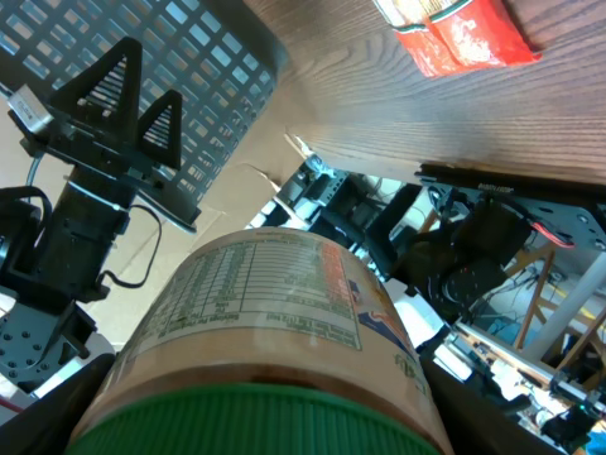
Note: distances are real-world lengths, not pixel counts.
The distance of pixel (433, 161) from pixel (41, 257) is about 0.453 meters.
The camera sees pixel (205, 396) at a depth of 0.056 meters.
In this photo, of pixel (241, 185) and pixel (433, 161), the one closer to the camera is pixel (433, 161).
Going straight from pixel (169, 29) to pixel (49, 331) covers 0.374 meters.
